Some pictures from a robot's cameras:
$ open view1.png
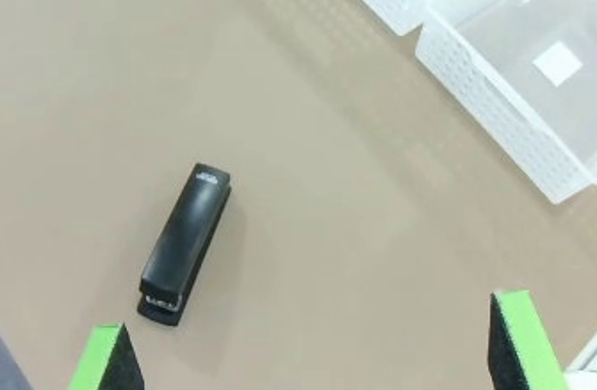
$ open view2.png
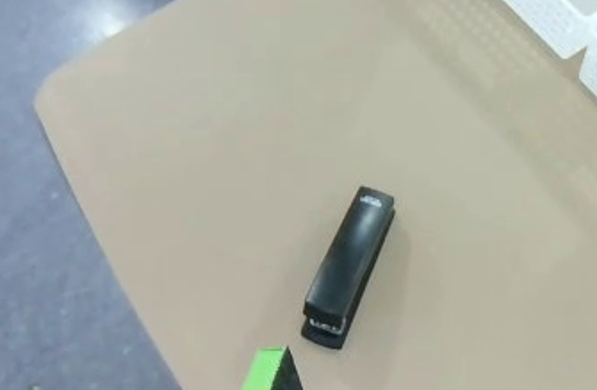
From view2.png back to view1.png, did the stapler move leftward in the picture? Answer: Yes.
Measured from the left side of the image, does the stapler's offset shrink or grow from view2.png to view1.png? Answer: Shrink.
